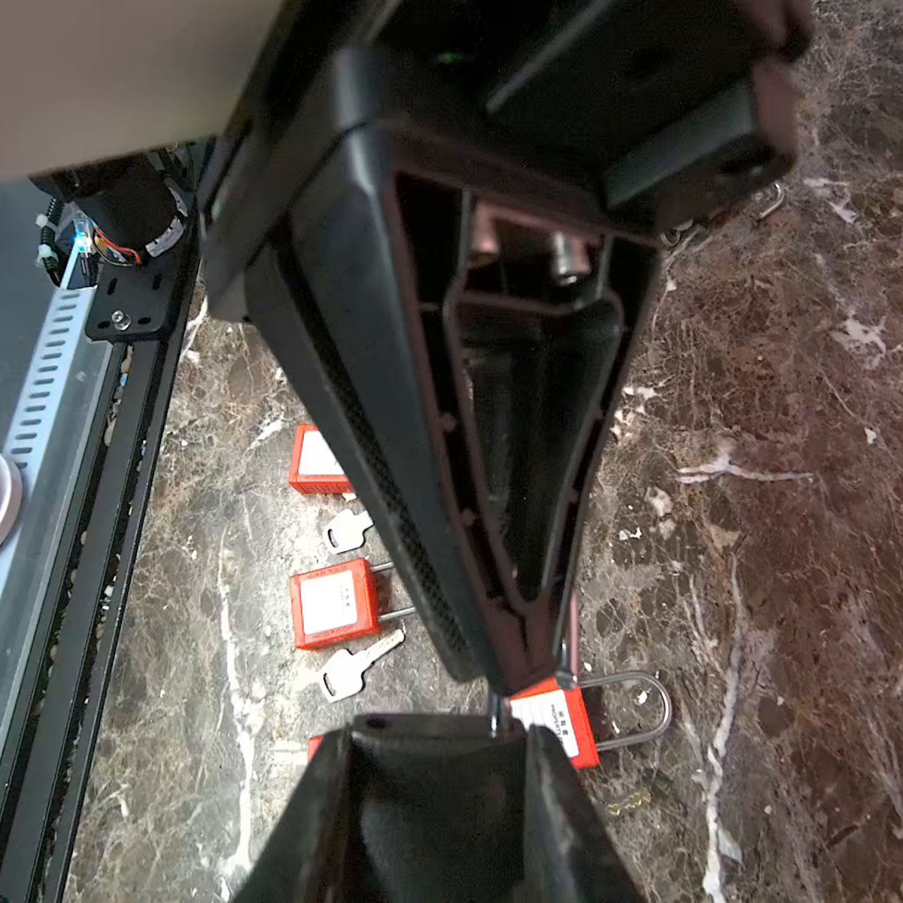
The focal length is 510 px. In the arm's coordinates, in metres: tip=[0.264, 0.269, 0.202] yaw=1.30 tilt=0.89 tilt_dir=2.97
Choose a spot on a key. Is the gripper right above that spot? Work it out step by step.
Key: at (497, 716)
Where the gripper would land: (426, 755)
Gap right in the picture ≈ 0.014 m
Gap up in the picture ≈ 0.006 m
Picture right, in the arm's axes = (cos(yaw), sin(yaw)) = (cos(1.30), sin(1.30)) = (0.267, 0.964)
Picture up, in the arm's axes = (-sin(yaw), cos(yaw)) = (-0.964, 0.267)
Move = gap right × picture right + gap up × picture up = 0.014 × (0.267, 0.964) + 0.006 × (-0.964, 0.267) = (-0.002, 0.015) m
Target = tip + move = (0.264, 0.269) + (-0.002, 0.015) = (0.262, 0.284) m
Length of the move = √((-0.002)² + 0.015²) = 0.015 m
Lined up (within 0.02 m)? 0.015 < 0.02, so yes
